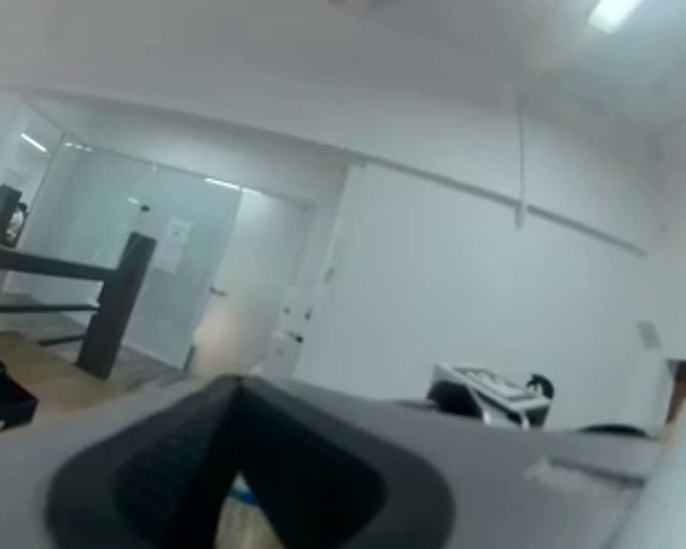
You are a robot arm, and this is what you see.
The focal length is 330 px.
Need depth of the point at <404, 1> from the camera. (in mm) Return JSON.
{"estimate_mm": 2198}
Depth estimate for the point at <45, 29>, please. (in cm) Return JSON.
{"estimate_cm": 173.2}
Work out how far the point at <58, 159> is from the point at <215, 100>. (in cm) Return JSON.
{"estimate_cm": 322.5}
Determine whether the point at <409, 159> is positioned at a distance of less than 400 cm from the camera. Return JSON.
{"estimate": true}
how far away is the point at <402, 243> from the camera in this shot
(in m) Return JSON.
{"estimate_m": 2.138}
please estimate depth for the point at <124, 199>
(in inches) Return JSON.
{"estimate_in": 143.9}
